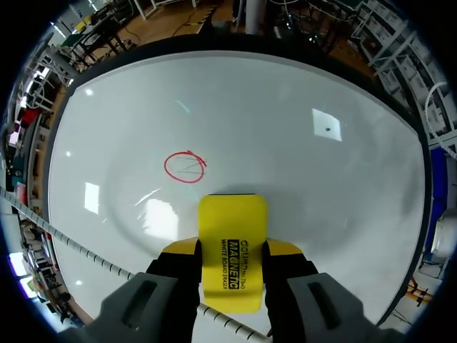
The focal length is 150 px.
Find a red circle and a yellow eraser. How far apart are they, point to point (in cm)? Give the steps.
Red circle: at (202, 163), depth ≈ 13.3 cm
Yellow eraser: at (232, 221), depth ≈ 9.7 cm
Offset in the image plane ≈ 4.9 cm
Depth offset = 13.3 - 9.7 = 3.6 cm
Total distance = sqrt(offset in the image plane^2 + depth offset^2) = sqrt(4.9^2 + 3.6^2) = 6.1 cm
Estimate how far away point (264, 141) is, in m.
0.13
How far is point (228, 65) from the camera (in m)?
0.14
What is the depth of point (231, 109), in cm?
13.8
